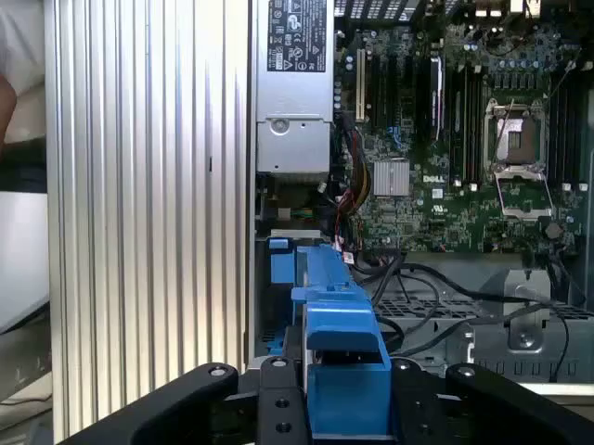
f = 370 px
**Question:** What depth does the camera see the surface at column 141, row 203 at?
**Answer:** roughly 476mm

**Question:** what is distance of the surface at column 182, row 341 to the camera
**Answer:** roughly 482mm

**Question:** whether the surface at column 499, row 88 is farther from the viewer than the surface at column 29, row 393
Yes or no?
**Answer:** no

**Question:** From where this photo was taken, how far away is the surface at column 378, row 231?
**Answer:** roughly 460mm

